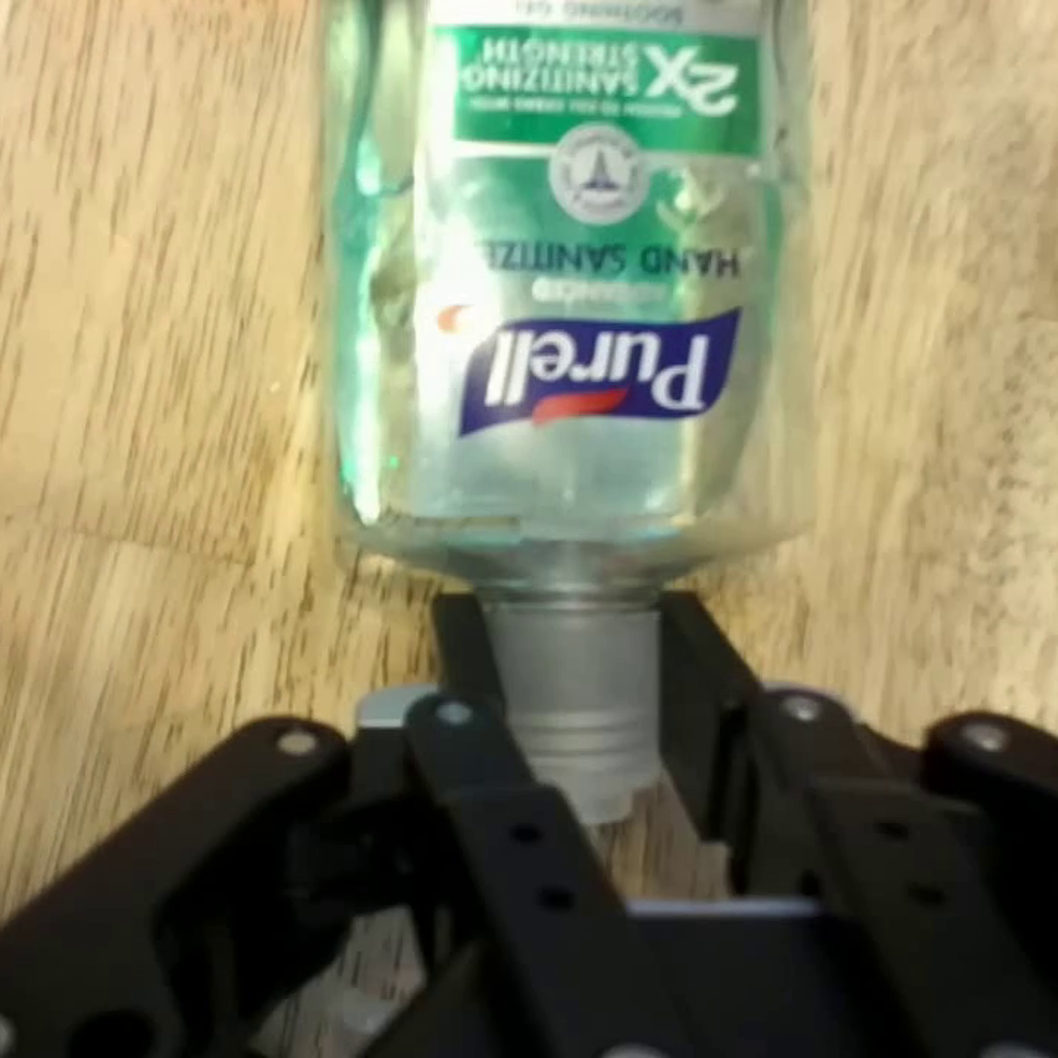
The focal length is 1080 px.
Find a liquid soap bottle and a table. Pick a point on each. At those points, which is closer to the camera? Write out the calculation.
Liquid soap bottle: at (581, 294), depth: about 14.0 cm
Table: at (59, 368), depth: about 17.4 cm
Compare the depths: 14.0 < 17.4
Closer to the camera: liquid soap bottle
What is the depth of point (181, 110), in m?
0.18
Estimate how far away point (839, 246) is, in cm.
19.2
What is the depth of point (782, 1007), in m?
0.09
